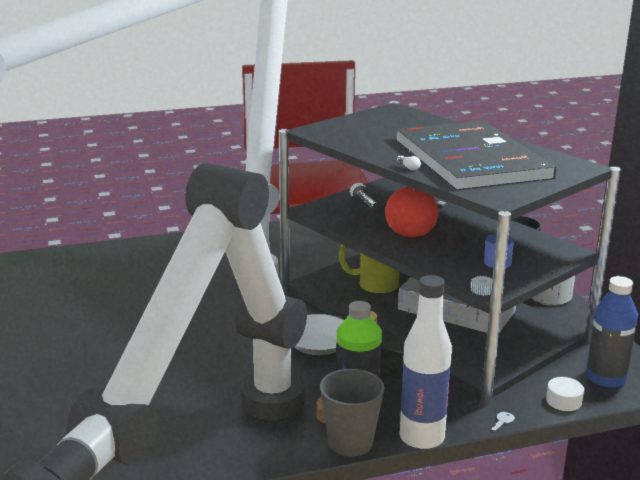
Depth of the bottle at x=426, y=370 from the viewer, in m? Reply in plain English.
1.14 meters.

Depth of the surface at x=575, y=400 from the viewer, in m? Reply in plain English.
1.26 meters.

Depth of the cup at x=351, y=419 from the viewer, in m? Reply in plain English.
1.14 meters.

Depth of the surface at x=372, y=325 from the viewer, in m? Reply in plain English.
1.27 meters.

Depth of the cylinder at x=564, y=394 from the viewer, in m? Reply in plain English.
1.26 meters.

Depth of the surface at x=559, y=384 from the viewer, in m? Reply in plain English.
1.29 meters.

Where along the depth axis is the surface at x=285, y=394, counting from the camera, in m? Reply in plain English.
1.24 meters.

